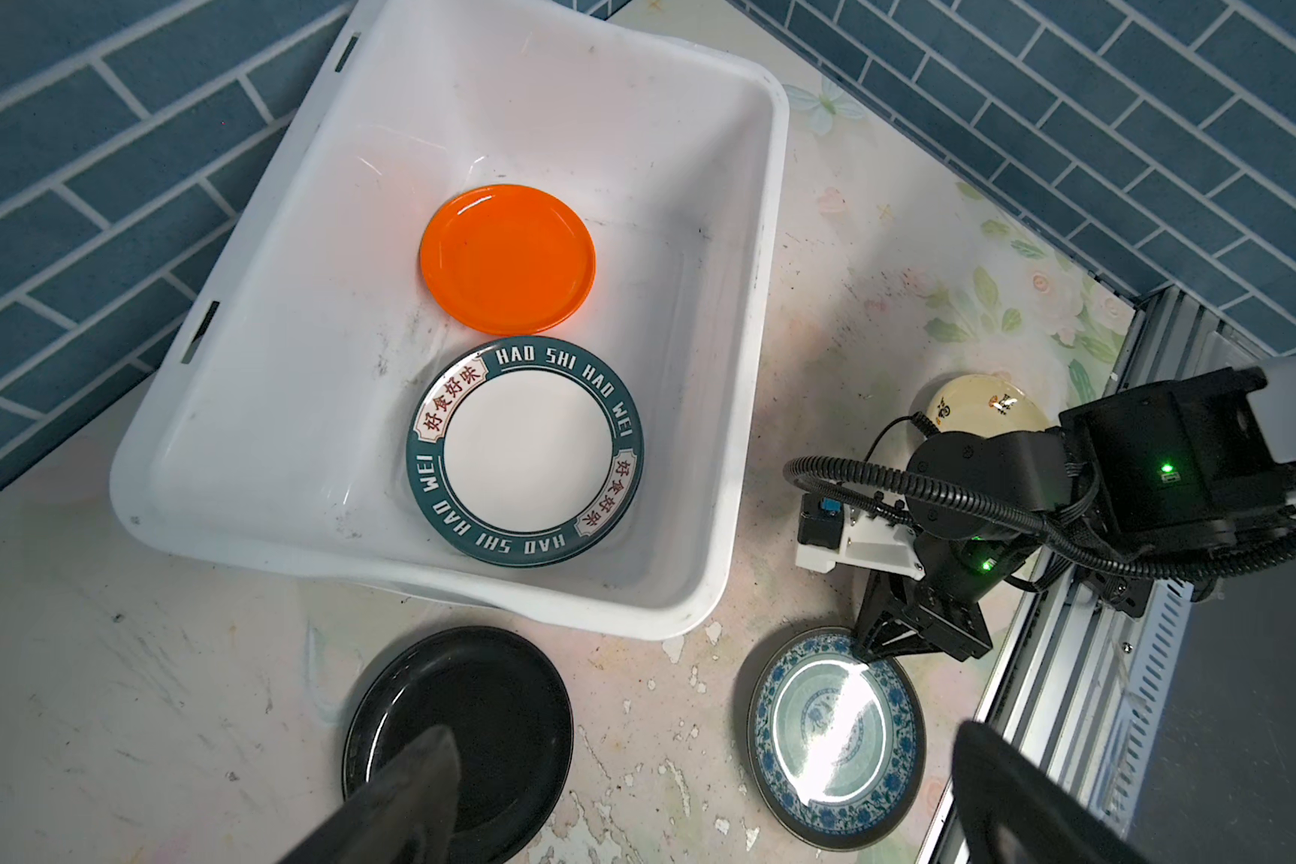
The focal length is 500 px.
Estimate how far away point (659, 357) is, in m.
0.474
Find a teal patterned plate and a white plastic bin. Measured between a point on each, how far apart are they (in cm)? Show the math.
Teal patterned plate: pixel (838, 737), depth ≈ 41.5 cm
White plastic bin: pixel (488, 86), depth ≈ 42.1 cm
Difference in the image plane ≈ 58.1 cm
Depth difference = 42.1 - 41.5 = 0.6 cm
Total distance = sqrt(difference in the image plane^2 + depth difference^2) = sqrt(58.1^2 + 0.6^2) = 58.1 cm
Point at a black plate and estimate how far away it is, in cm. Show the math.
Pixel: (473, 678)
Opposite edges: (375, 679), (559, 795)
Size in pixels = sqrt((559 - 375)^2 + (795 - 679)^2) = 218 px
Real size ≈ 15.1 cm
Depth = focal length * real size / size in pixels = 500 * 15.1 / 218 = 34.6 cm
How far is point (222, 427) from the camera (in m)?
0.279
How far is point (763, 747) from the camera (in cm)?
40.0
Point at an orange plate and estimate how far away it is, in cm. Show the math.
Pixel: (508, 252)
Opposite edges: (421, 260), (594, 260)
Size in pixels = 594 - 421 = 173 px
Real size ≈ 14.5 cm
Depth = focal length * real size / size in pixels = 500 * 14.5 / 173 = 41.9 cm
